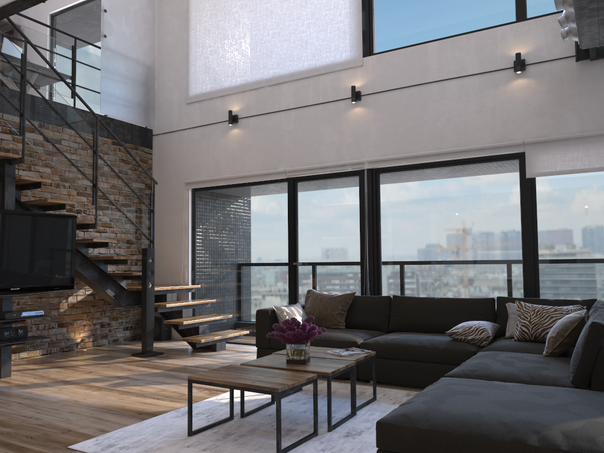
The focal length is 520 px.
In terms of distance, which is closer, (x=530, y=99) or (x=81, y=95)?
(x=530, y=99)

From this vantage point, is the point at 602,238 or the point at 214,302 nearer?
the point at 602,238

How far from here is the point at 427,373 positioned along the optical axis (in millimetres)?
4082

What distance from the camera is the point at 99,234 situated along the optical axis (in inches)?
261

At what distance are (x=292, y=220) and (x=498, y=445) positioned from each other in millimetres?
4516

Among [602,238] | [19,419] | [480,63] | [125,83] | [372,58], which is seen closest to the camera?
[19,419]

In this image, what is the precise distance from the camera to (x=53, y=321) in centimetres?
605

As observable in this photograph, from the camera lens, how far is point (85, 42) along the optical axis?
261 inches

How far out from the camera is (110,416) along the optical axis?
138 inches

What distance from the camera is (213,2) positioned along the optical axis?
700 cm

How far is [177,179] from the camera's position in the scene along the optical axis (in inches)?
284

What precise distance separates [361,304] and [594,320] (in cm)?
258

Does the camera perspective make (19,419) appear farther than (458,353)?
No

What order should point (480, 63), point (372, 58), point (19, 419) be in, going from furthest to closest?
point (372, 58), point (480, 63), point (19, 419)

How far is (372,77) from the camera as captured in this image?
5.78 meters

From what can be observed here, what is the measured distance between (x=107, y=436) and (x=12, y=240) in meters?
2.47

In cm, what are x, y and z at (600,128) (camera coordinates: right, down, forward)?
(264, -94, 464)

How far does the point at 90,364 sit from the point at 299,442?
3.27m

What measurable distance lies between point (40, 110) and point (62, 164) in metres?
0.54

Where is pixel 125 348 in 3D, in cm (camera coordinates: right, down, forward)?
(-214, 139, 634)

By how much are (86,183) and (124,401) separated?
8.18ft

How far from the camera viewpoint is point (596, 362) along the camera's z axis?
2680 millimetres

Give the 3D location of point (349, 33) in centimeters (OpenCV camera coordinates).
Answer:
(54, -228, 594)
